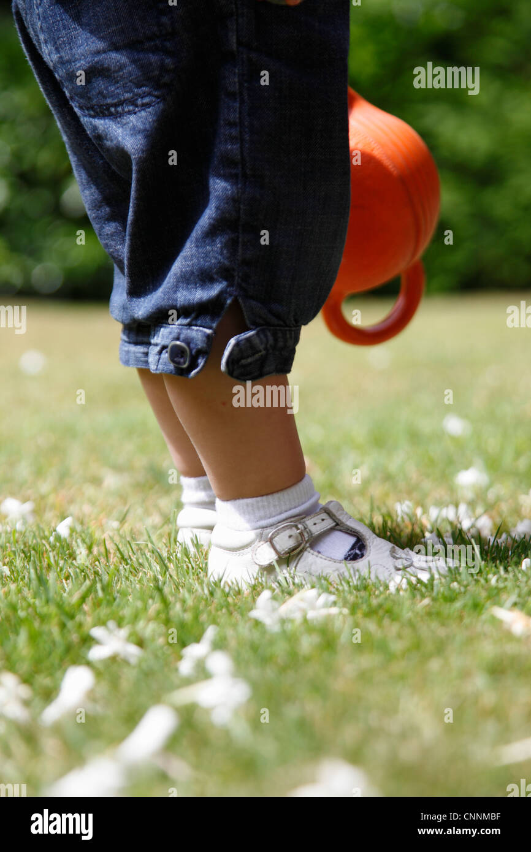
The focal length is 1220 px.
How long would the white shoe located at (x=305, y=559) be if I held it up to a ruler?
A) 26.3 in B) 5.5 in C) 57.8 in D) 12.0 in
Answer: B) 5.5 in
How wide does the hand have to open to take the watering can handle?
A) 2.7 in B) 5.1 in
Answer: A) 2.7 in
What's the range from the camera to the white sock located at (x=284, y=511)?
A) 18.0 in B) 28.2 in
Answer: B) 28.2 in
